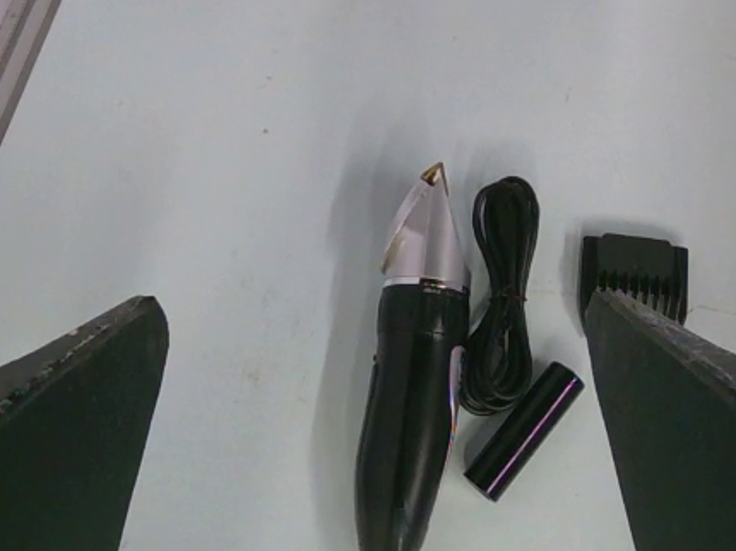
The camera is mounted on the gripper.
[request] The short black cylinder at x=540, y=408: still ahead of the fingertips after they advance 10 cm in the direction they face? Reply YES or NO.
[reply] NO.
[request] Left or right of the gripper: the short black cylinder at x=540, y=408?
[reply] Right.
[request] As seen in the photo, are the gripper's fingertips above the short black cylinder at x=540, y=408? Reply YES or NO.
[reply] YES.
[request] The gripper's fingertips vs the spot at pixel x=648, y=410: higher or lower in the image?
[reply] Higher.
